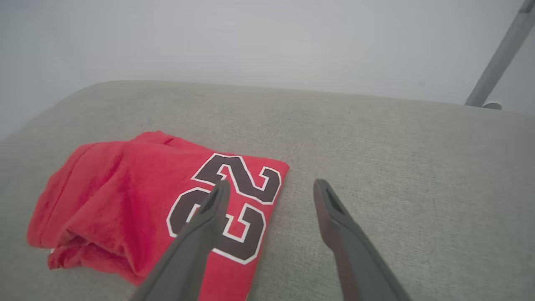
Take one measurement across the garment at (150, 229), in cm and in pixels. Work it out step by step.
Real span: about 16.6 cm
Opposite edges: (137, 285), (173, 136)
Span in the image = sqrt((173 - 137)^2 + (285 - 136)^2) = 153 px
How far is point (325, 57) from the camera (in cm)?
48.4
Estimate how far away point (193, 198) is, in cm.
17.9
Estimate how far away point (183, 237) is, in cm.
7.1
